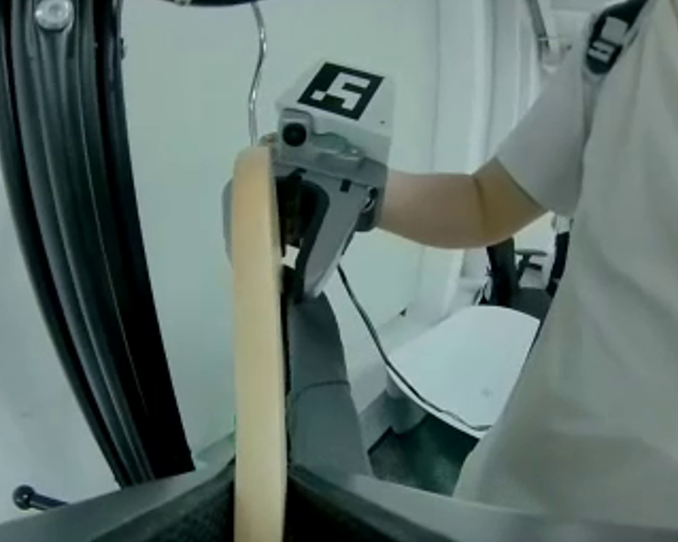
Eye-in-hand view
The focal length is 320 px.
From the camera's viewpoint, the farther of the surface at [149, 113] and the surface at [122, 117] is the surface at [149, 113].
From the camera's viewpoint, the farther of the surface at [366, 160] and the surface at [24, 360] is the surface at [24, 360].
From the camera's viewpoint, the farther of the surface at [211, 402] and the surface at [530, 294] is the surface at [530, 294].
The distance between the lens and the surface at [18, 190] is 0.09 m.
